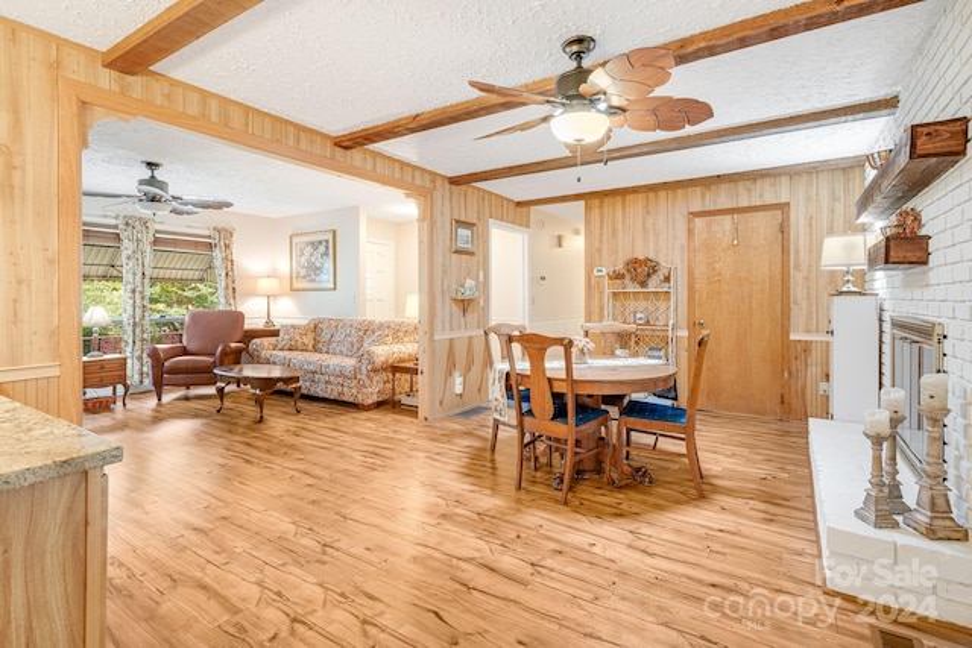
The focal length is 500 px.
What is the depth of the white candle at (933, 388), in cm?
191.1
